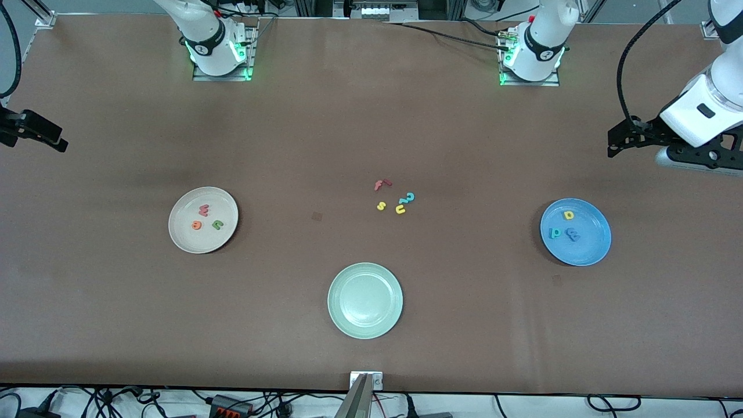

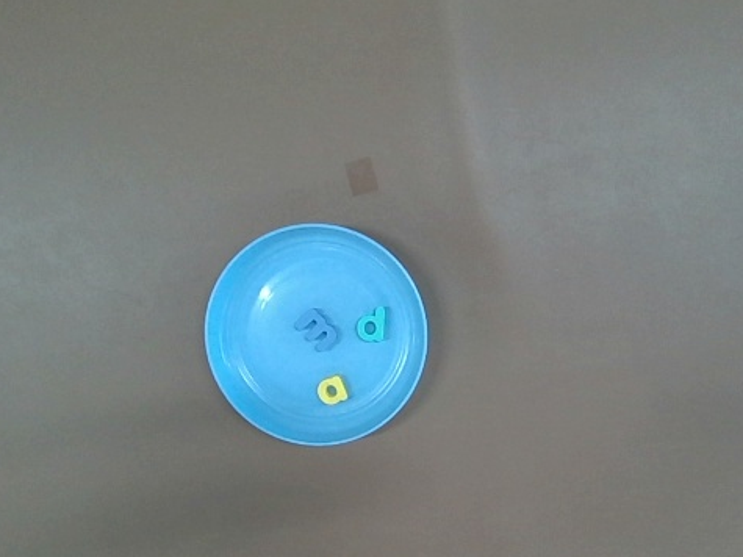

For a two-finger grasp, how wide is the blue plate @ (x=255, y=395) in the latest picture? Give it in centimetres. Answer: approximately 19.9 cm
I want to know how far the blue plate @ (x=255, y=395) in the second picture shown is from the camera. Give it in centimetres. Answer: approximately 56.0 cm
